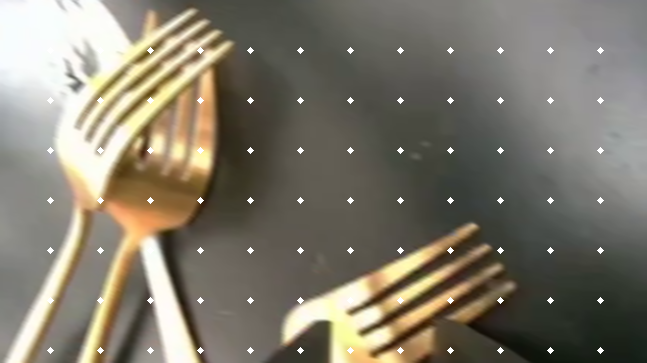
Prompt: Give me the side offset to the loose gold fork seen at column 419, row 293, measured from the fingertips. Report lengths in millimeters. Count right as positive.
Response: 8

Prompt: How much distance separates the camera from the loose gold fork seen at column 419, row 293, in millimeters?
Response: 115

